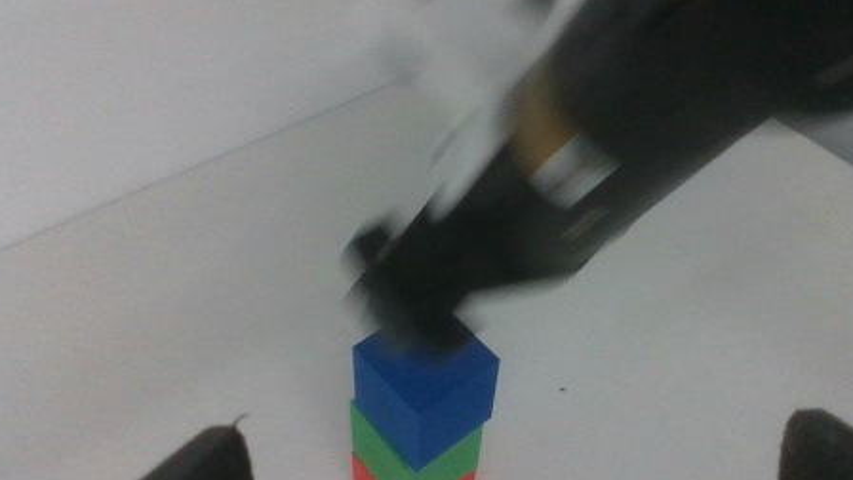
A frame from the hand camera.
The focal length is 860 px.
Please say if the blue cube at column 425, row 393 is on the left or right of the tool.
Left.
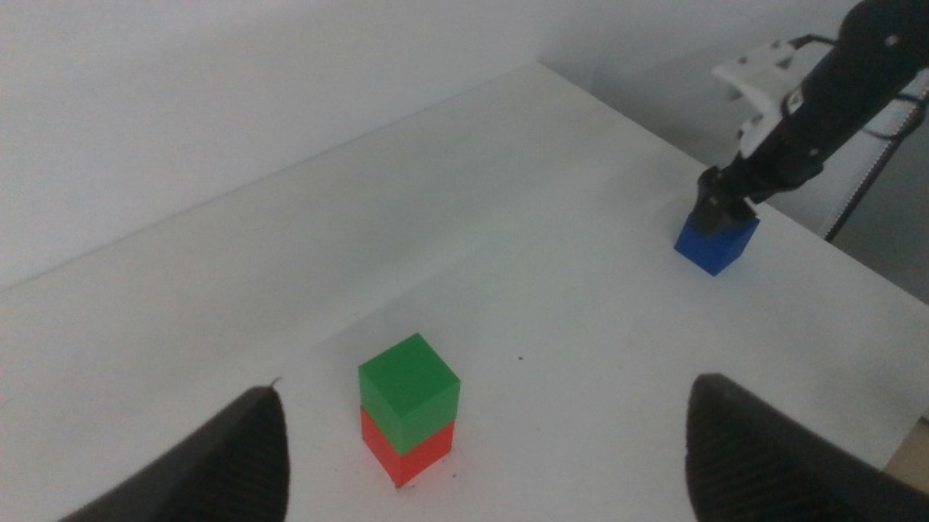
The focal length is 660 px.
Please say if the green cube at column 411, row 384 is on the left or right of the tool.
Left.
